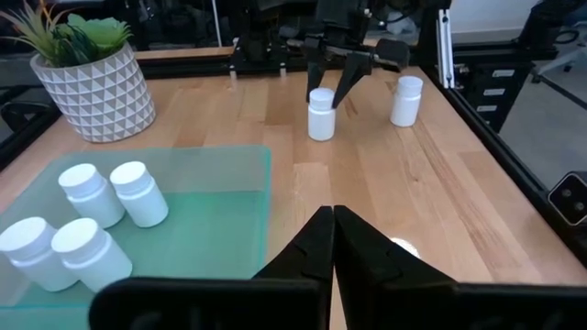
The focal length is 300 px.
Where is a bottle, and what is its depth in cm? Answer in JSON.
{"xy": [25, 238], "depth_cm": 25.0}
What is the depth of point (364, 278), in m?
0.066
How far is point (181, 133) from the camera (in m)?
0.485
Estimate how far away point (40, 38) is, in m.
0.384
